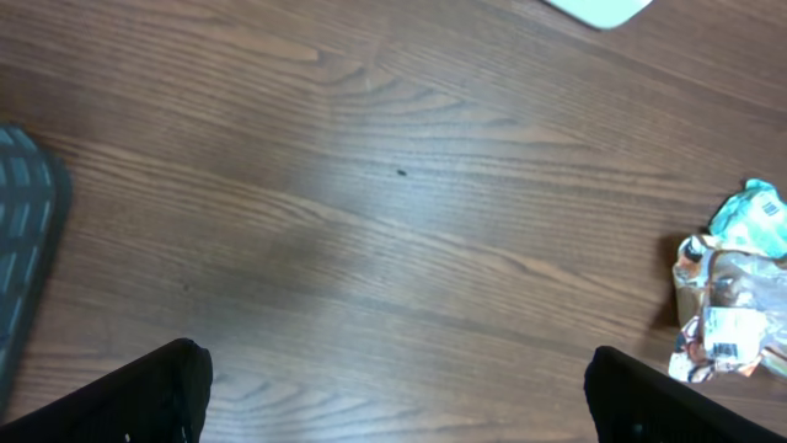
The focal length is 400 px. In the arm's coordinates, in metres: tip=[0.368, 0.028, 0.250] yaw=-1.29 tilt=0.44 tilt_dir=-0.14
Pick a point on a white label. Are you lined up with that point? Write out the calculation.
White label: pixel (733, 325)
Where the gripper would land: (337, 245)
Error right in the picture ≈ 0.352 m
Error up in the picture ≈ -0.069 m
Picture right, in the arm's axes = (cos(yaw), sin(yaw)) = (cos(-1.29), sin(-1.29)) = (0.277, -0.961)
Picture up, in the arm's axes = (-sin(yaw), cos(yaw)) = (0.961, 0.277)
Move = error right · picture right + error up · picture up = 0.352 · (0.277, -0.961) + (-0.069) · (0.961, 0.277) = (0.031, -0.357) m
New position = tip + move = (0.368, 0.028) + (0.031, -0.357) = (0.399, -0.329) m
Length of the move = √(0.031² + (-0.357)²) = 0.358 m
Lined up (within 0.02 m)? 0.358 ≥ 0.02, so no
